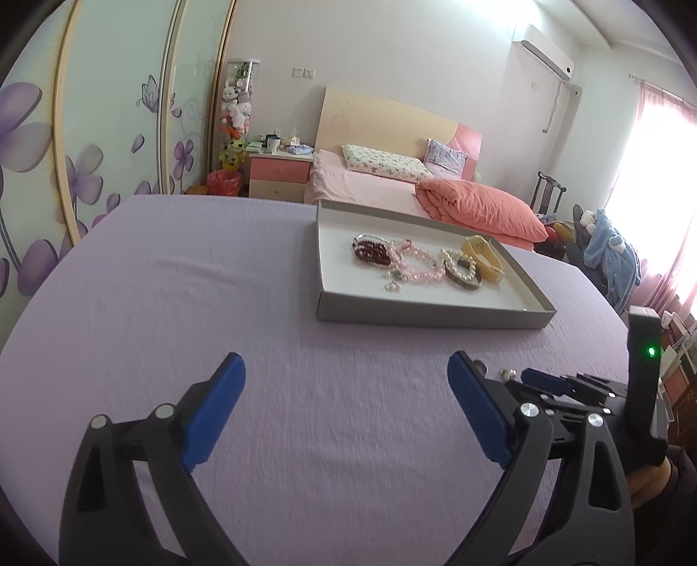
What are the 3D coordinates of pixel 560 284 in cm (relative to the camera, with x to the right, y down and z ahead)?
(47.6, 0.1, 45.9)

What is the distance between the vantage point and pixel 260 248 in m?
0.307

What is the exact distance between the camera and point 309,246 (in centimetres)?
33.3

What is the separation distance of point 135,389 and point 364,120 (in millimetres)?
2223

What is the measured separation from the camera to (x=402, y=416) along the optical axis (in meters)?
0.183

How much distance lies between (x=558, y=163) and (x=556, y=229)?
1105mm

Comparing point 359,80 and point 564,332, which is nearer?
point 564,332

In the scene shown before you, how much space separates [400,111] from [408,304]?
7.169 ft

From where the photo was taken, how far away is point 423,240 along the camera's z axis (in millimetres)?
404

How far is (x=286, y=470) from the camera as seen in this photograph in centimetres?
13.5

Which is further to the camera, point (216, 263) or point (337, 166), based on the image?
point (337, 166)

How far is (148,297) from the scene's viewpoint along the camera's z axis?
209mm

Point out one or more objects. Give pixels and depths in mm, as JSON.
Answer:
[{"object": "bed", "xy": [392, 191], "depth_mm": 1556}, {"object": "tray", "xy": [435, 314], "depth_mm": 250}]

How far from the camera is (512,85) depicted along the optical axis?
1706 millimetres

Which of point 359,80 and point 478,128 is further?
point 478,128

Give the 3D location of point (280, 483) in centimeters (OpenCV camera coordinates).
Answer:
(-4.1, 12.3, 12.7)

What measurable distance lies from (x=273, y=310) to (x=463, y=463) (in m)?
0.209

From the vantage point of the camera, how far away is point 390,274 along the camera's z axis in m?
0.319
